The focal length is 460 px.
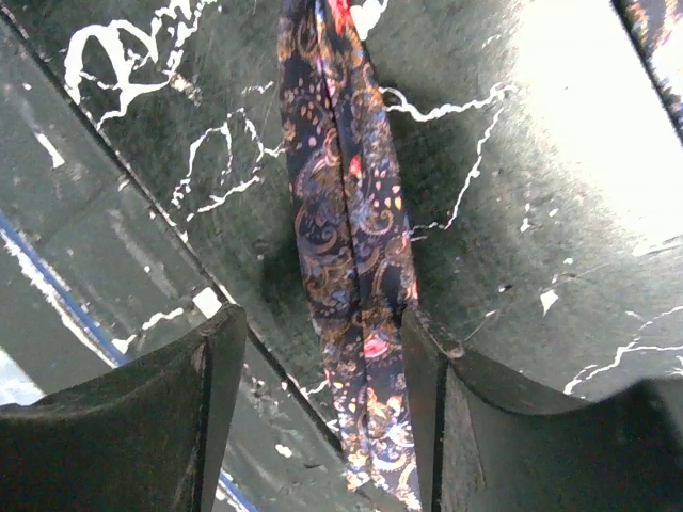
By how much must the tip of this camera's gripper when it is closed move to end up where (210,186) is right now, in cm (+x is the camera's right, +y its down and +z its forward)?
(-3.7, -4.2, 0.5)

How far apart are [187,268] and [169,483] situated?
0.328 feet

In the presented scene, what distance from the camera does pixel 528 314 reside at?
0.14 meters

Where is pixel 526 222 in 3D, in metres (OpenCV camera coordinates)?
(0.053, -0.010, 0.133)

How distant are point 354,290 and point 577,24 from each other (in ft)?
0.30

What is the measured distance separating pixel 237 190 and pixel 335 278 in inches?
1.73

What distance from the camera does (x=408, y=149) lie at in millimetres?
133

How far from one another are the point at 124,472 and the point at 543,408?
0.199 ft

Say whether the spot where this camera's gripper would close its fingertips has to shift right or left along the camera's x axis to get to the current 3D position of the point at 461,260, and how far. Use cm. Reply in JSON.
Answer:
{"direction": "right", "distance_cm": 4.4}

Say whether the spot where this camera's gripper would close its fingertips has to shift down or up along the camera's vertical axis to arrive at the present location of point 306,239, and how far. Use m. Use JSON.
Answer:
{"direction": "up", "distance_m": 0.024}

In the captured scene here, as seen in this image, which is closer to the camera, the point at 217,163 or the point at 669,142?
the point at 669,142

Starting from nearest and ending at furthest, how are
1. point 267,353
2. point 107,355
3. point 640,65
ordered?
1. point 640,65
2. point 267,353
3. point 107,355

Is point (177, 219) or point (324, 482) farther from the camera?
point (324, 482)

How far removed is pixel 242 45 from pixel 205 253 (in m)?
0.07

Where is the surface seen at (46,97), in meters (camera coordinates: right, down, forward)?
(-0.101, -0.054, 0.158)

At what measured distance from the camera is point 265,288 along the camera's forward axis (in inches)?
6.50

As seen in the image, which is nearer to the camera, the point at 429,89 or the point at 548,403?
the point at 548,403

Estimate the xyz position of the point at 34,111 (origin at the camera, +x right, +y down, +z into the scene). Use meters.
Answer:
(-0.107, -0.051, 0.162)

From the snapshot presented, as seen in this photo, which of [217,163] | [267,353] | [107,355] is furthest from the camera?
[107,355]

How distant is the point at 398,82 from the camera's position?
126 millimetres

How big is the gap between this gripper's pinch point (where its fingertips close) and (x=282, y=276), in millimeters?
22

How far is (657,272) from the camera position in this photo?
0.13 meters

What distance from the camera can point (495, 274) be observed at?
5.57 inches

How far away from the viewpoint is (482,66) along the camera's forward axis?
0.392 feet

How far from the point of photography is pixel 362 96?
0.403 feet

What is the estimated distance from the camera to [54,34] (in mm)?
146

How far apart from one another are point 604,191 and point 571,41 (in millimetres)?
40
